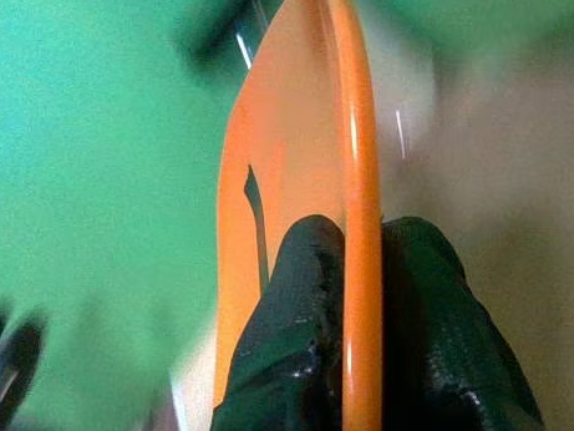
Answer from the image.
Let me know the depth of pixel (299, 319).
A: 6.7 cm
B: 9.7 cm
A: 6.7 cm
Let me know the depth of pixel (430, 141).
A: 29.6 cm
B: 64.5 cm
A: 29.6 cm
Let me know the depth of pixel (538, 227).
A: 20.3 cm
B: 38.3 cm
A: 20.3 cm
Let me know the depth of pixel (387, 305).
A: 21.3 cm
B: 7.0 cm
C: 37.3 cm
D: 12.2 cm
B: 7.0 cm
Let me know the depth of pixel (349, 75).
A: 7.6 cm
B: 13.9 cm
A: 7.6 cm
Let me know the depth of pixel (542, 153).
A: 12.3 cm
B: 21.9 cm
C: 39.2 cm
D: 69.9 cm
B: 21.9 cm
What's the range from the camera to pixel (375, 381)?
A: 3.1 cm
B: 6.1 cm
B: 6.1 cm
